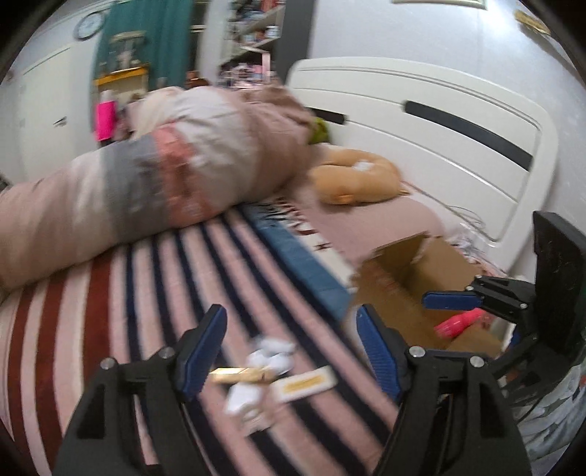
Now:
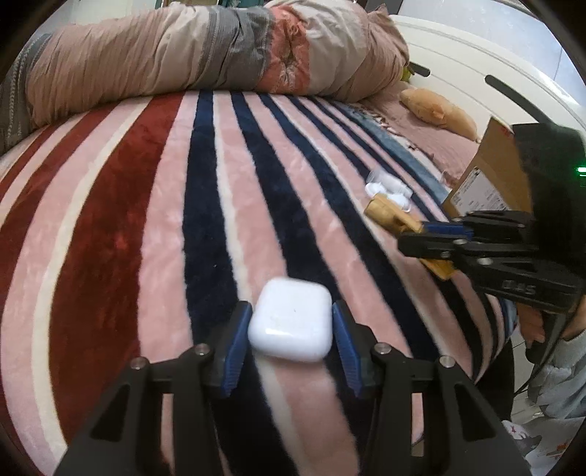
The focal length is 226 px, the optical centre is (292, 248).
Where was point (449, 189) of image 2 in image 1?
[356, 290]
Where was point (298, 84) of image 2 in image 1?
[205, 212]
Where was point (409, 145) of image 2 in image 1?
[321, 243]
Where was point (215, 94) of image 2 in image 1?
[139, 249]
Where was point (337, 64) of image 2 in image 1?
[233, 181]
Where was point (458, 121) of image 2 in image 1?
[371, 190]
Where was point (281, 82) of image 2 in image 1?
[188, 217]
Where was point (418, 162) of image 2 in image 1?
[324, 269]
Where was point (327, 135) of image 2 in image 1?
[228, 287]
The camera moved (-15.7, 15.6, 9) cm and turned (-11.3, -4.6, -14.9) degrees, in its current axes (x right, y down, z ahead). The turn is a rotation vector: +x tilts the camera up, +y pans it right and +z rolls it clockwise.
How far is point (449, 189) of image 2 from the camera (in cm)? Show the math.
In image 1: (356, 290)
Lens distortion: too large to triangulate
Depth by eye ≈ 35.9 cm
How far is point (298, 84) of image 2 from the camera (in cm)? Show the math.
In image 1: (205, 212)
Lens distortion: too large to triangulate
Depth by eye ≈ 45.6 cm
